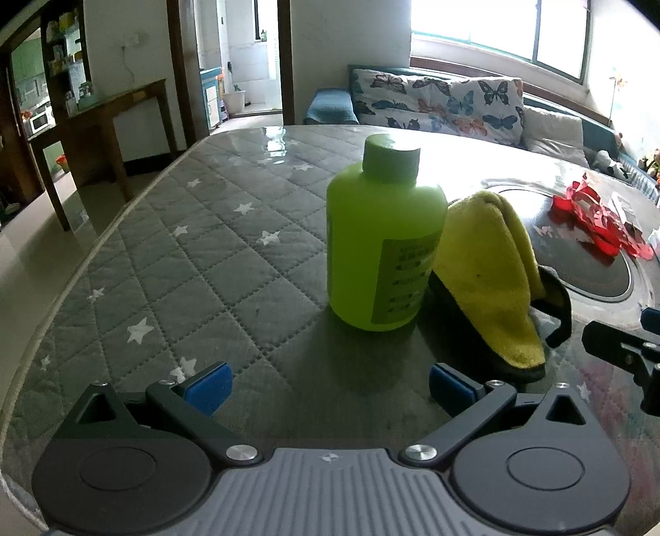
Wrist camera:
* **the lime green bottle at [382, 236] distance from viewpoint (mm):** 145
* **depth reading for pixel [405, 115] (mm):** 1494
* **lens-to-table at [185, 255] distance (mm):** 269
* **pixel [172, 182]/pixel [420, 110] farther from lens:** pixel [420, 110]
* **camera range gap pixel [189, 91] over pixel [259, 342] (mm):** 1491
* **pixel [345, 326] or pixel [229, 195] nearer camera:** pixel [345, 326]
